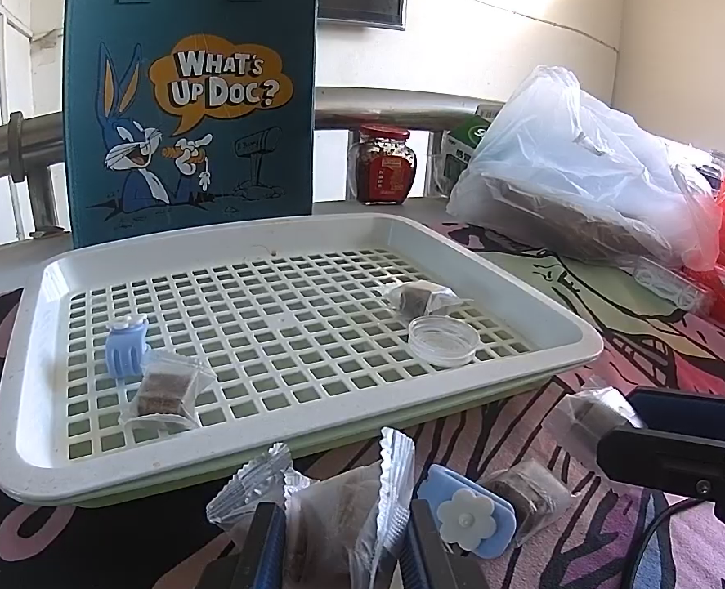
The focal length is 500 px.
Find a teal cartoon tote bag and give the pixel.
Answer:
(192, 101)

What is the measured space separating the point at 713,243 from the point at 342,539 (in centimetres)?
49.3

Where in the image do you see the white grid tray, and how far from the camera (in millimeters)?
[33,412], 186 millimeters

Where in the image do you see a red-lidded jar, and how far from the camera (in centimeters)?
[381,162], 62.0 centimeters

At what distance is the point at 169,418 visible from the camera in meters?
0.192

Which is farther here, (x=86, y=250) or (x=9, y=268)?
(x=9, y=268)

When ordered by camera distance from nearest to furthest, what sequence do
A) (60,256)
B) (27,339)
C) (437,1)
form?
(27,339)
(60,256)
(437,1)

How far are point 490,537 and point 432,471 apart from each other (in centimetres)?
3.4

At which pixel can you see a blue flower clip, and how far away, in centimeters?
(464, 514), 16.4 centimeters

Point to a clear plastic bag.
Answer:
[579,167]

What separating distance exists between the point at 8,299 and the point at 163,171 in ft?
0.671

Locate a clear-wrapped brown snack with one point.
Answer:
(326, 533)

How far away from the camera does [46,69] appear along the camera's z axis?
3.901ft

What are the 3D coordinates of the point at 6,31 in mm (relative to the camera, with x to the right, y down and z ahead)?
(-720, -604, 756)

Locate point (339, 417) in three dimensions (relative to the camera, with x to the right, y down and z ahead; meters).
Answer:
(-0.009, 0.046, 0.186)

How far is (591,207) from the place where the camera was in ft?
1.658

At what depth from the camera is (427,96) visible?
693 millimetres

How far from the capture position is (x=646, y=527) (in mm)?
186

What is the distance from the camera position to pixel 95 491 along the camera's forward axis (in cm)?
14.2

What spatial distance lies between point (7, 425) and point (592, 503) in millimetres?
260

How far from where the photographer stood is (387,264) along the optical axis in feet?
1.358

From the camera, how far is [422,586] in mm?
80

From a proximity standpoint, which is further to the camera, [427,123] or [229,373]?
[427,123]
